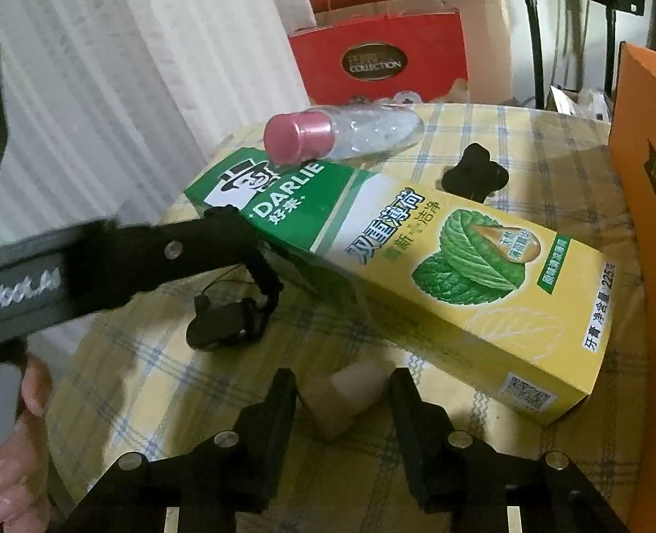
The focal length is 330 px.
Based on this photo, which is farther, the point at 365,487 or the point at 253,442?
the point at 365,487

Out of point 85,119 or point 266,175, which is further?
point 85,119

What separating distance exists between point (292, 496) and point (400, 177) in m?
0.19

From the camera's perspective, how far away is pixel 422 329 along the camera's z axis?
0.11m

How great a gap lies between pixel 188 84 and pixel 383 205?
30.5 cm

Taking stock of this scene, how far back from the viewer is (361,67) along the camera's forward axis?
508 mm

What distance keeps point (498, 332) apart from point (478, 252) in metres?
0.03

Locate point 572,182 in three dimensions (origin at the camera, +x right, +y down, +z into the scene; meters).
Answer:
(0.157, -0.059, 0.166)

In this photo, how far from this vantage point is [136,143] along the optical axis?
0.35m

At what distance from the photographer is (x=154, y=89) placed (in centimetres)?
31.2

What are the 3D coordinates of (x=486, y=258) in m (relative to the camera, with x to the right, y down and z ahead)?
(0.052, -0.003, 0.101)

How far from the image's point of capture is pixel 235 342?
15.9cm

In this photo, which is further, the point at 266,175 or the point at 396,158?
the point at 396,158

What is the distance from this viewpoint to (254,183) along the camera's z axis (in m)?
0.17

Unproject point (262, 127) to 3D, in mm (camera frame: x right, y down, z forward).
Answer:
(-75, -158, 346)

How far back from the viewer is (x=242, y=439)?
75mm

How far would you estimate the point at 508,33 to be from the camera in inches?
16.93

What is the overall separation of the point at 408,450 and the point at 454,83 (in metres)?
0.57

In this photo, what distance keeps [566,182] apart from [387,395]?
0.17 m

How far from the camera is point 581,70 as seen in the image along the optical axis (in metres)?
0.63

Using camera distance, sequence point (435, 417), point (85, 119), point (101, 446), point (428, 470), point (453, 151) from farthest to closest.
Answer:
point (85, 119) > point (453, 151) > point (101, 446) > point (435, 417) > point (428, 470)

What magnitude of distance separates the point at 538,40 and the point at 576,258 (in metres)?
0.80

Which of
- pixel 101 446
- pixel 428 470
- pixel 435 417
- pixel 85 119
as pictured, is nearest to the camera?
pixel 428 470
